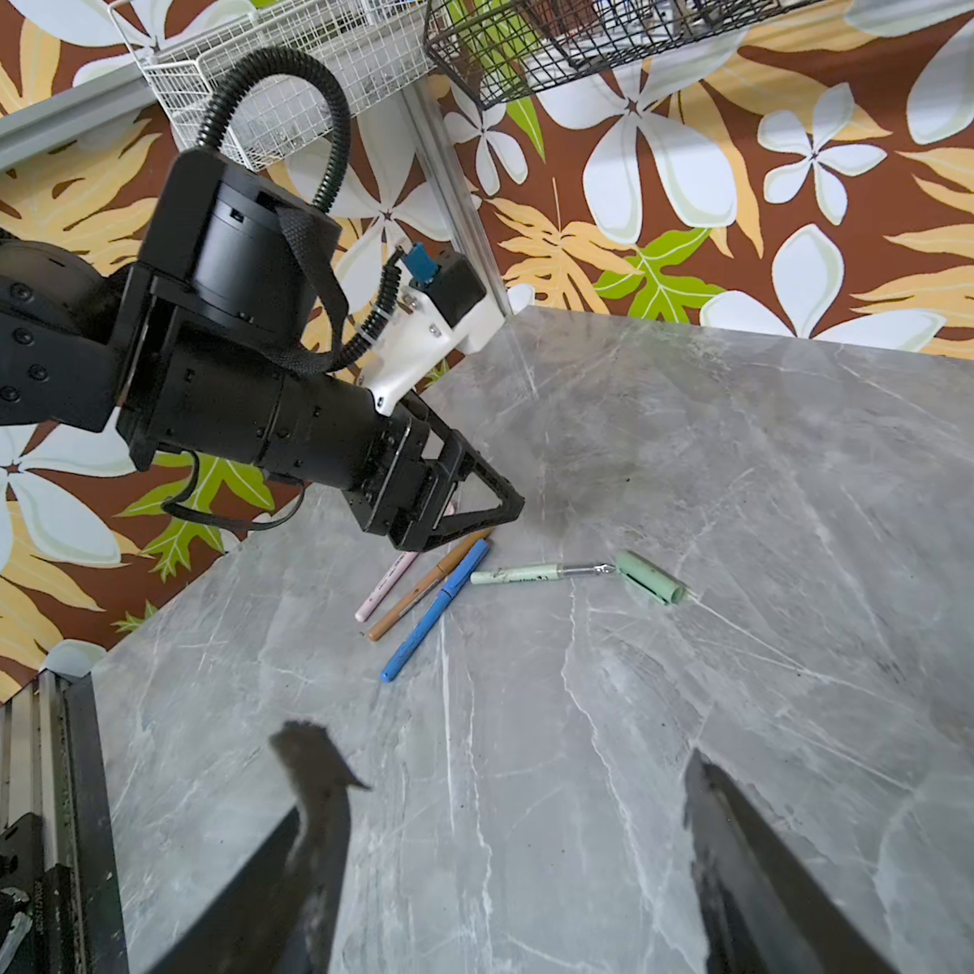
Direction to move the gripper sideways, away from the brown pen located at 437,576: right.
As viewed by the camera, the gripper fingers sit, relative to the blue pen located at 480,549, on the right.
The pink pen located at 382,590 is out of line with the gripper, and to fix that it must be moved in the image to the right.
